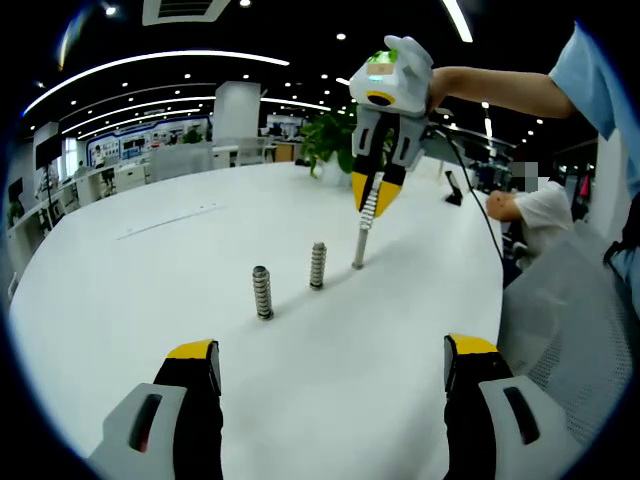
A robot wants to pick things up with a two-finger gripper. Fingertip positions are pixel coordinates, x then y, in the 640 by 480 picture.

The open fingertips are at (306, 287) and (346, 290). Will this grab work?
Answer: No

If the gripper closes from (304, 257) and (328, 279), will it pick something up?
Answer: Yes

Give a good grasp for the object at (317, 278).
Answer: [[292, 266], [343, 268]]

